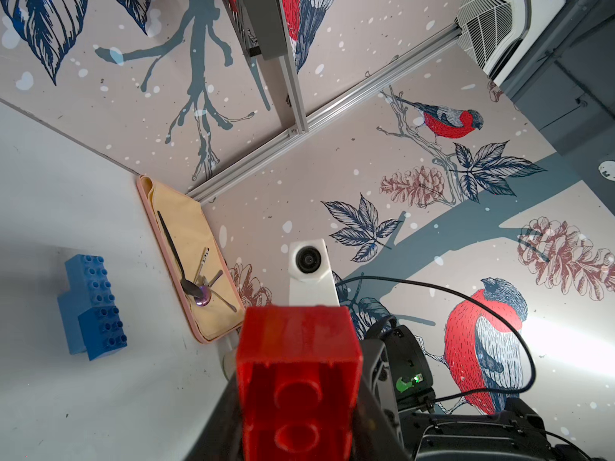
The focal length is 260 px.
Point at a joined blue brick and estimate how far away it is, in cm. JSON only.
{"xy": [92, 324], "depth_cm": 27.9}
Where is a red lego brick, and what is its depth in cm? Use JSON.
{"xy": [299, 354], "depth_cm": 6.7}
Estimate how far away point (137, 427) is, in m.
0.305
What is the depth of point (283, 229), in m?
0.774
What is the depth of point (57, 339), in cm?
27.3
